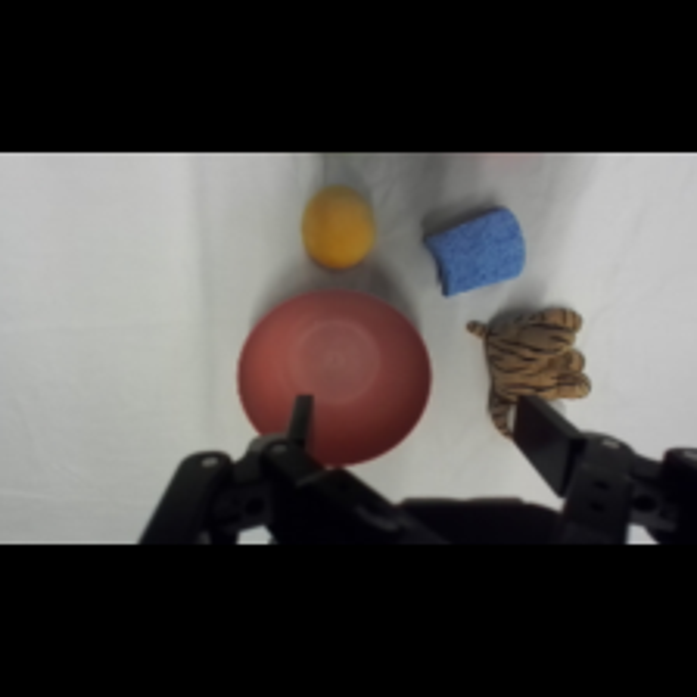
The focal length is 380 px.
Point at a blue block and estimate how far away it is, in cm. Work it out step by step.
Location: (486, 250)
Edges: (441, 266), (520, 238)
Size in the image = √((520 - 441)² + (266 - 238)²) = 84 px
Real size ≈ 7.1 cm
Depth = focal length × real size / size in the image = 380 × 7.1 / 84 = 32.1 cm
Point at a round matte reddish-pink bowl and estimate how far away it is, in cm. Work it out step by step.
Location: (365, 368)
Edges: (252, 332), (419, 416)
Size in the image = √((419 - 252)² + (416 - 332)²) = 187 px
Real size ≈ 17.7 cm
Depth = focal length × real size / size in the image = 380 × 17.7 / 187 = 36.0 cm
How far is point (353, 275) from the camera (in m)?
0.37
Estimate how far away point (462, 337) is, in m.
0.39
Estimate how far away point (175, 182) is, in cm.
34.1
